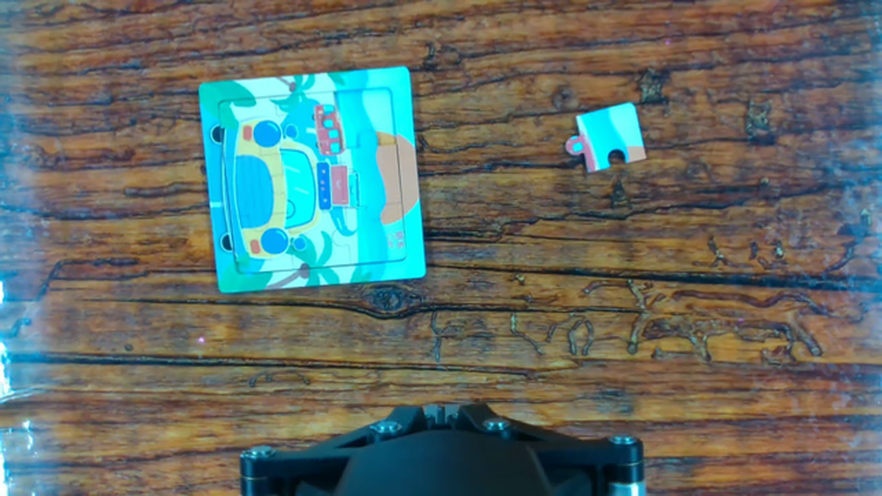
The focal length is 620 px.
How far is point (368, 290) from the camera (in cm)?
44.8
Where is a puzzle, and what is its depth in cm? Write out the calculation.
Location: (611, 135)
Edges: (567, 147), (639, 130)
Size in the image = sqrt((639 - 567)**2 + (147 - 130)**2) = 74 px
True size ~ 5.1 cm
Distance from the camera = focal length * true size / size in the image = 620 * 5.1 / 74 = 42.7 cm
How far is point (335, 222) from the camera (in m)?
0.441
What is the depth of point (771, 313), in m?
0.440
